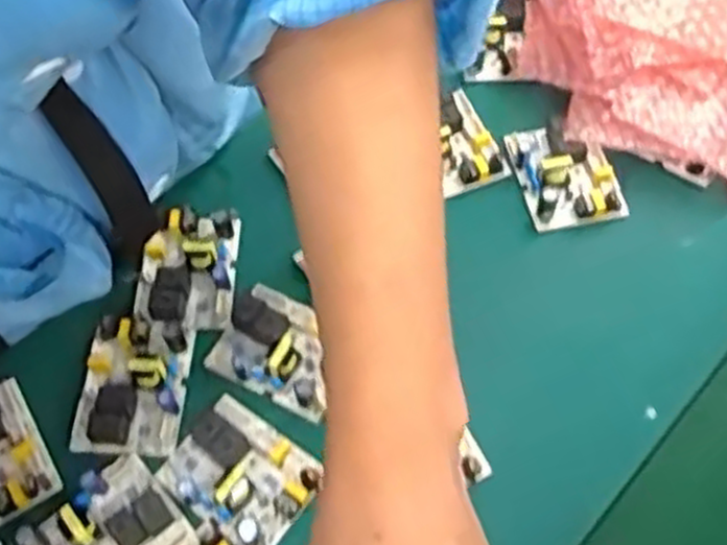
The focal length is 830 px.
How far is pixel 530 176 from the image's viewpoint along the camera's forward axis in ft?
1.854

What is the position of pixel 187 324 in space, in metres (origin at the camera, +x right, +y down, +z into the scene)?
(-0.110, 0.032, 0.516)

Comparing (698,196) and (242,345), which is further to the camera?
(698,196)

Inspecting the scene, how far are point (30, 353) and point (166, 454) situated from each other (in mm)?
112

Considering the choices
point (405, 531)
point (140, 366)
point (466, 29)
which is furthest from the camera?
point (140, 366)

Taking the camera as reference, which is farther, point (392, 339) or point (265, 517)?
point (265, 517)

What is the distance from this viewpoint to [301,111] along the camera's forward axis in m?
0.290

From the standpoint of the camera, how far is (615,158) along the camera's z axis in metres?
0.577

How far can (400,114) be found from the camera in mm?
292

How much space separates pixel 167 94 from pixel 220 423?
0.616 feet

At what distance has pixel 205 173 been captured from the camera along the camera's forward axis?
0.577 meters

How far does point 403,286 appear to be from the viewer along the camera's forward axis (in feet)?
0.931

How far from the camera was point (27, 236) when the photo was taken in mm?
419

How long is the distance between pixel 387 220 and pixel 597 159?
1.054ft

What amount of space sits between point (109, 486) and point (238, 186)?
8.81 inches

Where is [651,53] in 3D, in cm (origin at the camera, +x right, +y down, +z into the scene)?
(19.1, -14.5, 55.3)

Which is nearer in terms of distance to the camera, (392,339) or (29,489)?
(392,339)

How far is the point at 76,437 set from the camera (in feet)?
1.575

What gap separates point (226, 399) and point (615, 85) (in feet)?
1.090

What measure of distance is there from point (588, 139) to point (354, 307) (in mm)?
331

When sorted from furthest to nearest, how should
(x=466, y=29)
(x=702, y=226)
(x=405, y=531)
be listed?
(x=702, y=226) → (x=466, y=29) → (x=405, y=531)

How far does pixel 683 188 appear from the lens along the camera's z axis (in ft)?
1.851

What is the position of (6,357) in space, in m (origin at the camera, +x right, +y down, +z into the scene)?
(-0.218, 0.052, 0.503)
